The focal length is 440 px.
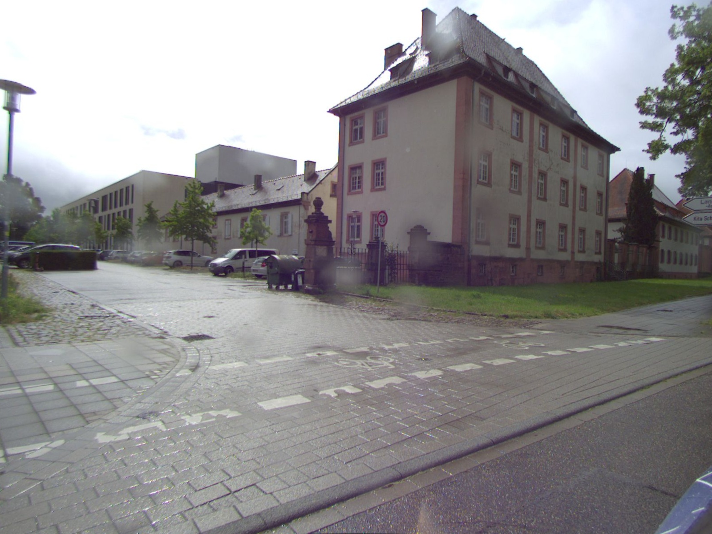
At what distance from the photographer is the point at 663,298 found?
1899cm

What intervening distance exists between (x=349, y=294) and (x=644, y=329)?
944 centimetres

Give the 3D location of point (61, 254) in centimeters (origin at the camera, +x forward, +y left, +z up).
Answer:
(2942, 1964, 79)

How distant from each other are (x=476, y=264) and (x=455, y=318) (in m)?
14.1

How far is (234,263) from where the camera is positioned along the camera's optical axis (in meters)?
30.7

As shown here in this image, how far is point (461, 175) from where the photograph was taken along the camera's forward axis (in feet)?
78.8

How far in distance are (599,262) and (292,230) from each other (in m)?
26.2

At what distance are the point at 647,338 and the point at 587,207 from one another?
30369 mm

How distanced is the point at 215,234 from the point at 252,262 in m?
20.9

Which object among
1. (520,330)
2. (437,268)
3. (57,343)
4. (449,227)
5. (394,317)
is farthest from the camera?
(449,227)

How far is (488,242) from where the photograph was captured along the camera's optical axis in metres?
25.8

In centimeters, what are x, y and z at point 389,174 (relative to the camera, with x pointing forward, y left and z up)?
(2798, -213, 563)

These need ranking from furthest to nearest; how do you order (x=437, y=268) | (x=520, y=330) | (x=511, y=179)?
(x=511, y=179), (x=437, y=268), (x=520, y=330)

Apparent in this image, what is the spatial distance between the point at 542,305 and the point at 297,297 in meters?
8.39

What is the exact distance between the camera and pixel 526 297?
1641 centimetres

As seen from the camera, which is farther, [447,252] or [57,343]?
[447,252]

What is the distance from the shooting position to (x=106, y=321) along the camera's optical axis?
9.26 meters

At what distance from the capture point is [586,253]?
1413 inches

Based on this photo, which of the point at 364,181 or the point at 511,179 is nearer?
the point at 511,179

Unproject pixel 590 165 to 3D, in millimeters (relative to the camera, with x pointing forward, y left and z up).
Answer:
(36144, -19239, 8037)

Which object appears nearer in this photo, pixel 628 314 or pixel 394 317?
pixel 394 317

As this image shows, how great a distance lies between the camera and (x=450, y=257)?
75.3 ft

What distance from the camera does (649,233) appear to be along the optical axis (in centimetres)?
4912
